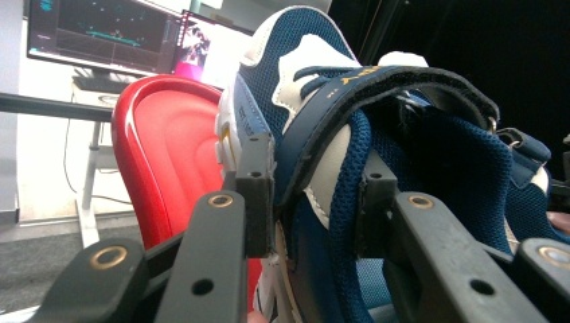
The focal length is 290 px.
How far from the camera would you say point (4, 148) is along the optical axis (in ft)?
3.953

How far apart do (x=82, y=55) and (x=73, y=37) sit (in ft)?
0.261

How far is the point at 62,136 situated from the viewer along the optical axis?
4.945ft

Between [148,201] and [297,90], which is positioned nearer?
[297,90]

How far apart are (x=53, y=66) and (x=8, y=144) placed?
1.232 ft

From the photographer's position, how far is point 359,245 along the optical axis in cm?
8.3

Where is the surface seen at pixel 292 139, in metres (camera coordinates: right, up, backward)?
(0.002, 0.007, -0.093)

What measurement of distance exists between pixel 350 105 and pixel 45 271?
62.16 inches

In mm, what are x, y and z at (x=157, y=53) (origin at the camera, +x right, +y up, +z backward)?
(-649, 553, -1482)

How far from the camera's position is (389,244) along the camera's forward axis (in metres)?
0.079

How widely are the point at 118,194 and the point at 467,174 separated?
6.687 feet

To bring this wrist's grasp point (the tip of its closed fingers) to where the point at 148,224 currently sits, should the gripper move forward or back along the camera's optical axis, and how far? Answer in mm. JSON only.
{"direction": "forward", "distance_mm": 76}

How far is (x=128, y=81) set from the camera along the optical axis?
1.423 m

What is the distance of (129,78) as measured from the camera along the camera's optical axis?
1.456 meters

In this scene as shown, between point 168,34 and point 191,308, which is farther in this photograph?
point 168,34

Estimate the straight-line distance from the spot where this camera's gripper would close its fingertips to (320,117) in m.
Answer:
0.030

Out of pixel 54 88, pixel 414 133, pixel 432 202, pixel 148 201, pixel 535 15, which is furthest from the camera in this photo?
pixel 54 88

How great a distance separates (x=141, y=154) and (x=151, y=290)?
0.524ft

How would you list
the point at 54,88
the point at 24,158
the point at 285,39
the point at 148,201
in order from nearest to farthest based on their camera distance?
1. the point at 285,39
2. the point at 148,201
3. the point at 54,88
4. the point at 24,158

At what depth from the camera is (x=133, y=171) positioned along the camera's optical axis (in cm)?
19.5

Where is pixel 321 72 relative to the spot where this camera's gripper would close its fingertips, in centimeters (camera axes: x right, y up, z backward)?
(0.7, 4.3, -2.1)

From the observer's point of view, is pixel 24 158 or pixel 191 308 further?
pixel 24 158

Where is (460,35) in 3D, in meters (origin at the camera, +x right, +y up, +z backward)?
(0.722, 0.518, -1.191)

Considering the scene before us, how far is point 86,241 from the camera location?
1366 mm

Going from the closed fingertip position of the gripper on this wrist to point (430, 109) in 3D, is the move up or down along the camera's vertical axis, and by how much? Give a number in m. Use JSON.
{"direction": "up", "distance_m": 0.021}

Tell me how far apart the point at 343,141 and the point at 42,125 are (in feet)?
5.912

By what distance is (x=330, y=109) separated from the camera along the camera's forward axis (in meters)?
0.084
